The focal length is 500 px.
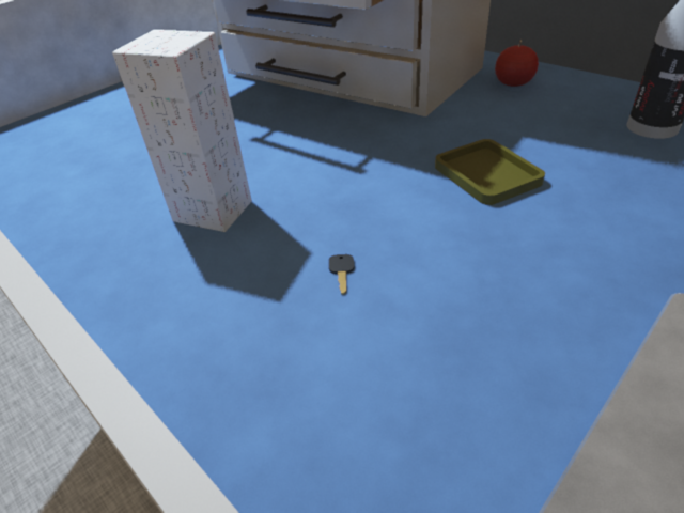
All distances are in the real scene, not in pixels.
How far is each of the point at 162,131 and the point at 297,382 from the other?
0.286 metres

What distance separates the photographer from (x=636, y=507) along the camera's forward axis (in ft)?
1.025

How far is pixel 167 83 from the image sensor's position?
0.459 meters

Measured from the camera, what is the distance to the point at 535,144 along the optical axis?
0.664 m

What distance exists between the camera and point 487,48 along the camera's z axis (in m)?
1.182

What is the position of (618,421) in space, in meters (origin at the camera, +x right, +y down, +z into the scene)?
(0.190, 0.114, 0.355)

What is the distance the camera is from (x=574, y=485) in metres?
0.324

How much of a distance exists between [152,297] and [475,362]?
0.312 m

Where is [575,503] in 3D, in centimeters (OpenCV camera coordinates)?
(14.3, 15.3, 31.5)

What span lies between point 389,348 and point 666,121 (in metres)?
0.486

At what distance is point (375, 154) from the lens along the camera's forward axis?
0.674m

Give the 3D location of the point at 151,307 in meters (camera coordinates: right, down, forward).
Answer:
(-0.187, 0.050, 0.483)

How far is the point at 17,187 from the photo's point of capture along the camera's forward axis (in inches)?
26.54

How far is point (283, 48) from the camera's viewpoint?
0.810 metres

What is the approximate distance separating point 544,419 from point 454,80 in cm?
57.2

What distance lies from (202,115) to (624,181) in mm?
475

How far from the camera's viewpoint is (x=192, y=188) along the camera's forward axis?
538mm
